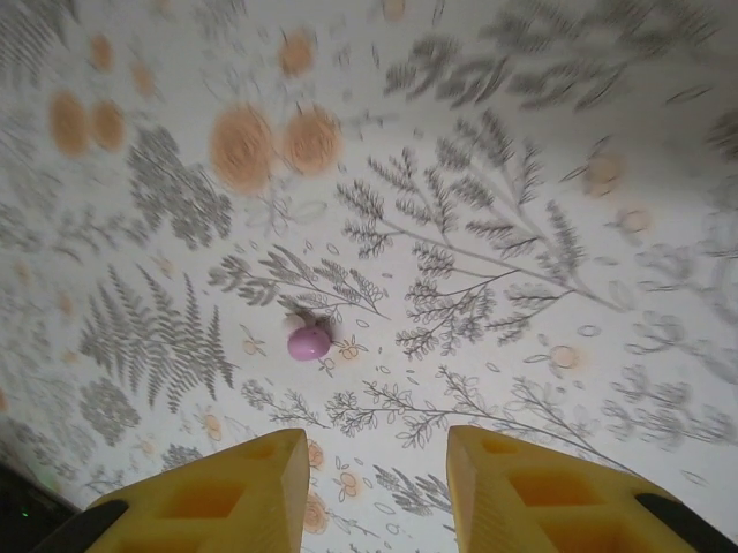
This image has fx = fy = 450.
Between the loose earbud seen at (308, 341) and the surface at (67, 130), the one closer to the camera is the loose earbud seen at (308, 341).
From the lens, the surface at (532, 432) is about 181 millimeters away.
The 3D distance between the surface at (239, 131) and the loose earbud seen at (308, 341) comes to 108 millimeters.
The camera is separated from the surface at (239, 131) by 220 millimeters.
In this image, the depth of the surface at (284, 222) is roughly 218 millimeters.
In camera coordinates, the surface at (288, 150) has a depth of 208 millimeters.
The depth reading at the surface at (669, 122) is 139 millimeters.
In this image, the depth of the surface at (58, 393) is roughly 366 millimeters.
